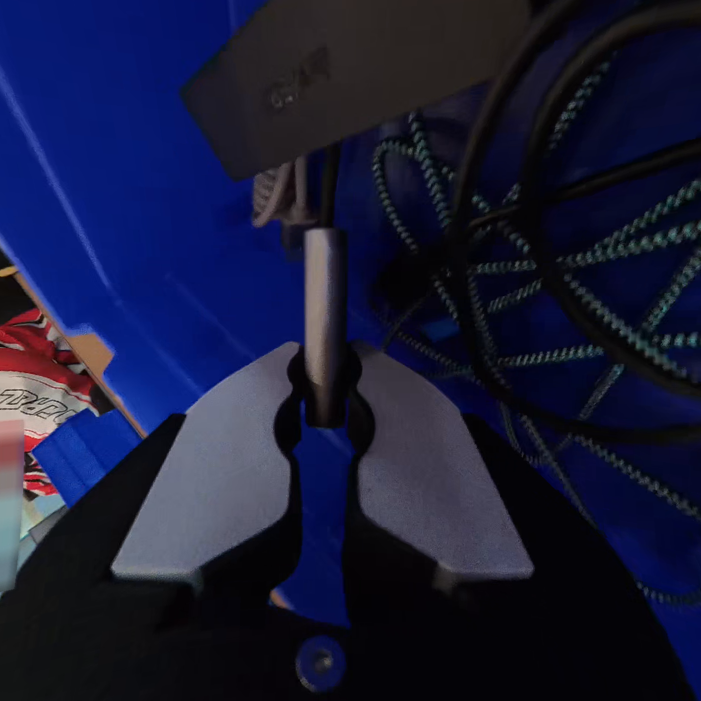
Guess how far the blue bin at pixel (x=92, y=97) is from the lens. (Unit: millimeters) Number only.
134
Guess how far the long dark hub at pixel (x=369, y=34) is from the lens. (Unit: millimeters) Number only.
85
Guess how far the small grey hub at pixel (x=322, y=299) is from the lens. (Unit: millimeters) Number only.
110
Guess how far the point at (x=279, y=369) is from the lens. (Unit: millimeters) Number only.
109
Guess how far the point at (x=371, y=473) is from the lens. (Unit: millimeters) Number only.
78
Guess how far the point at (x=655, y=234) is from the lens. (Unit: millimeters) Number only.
94
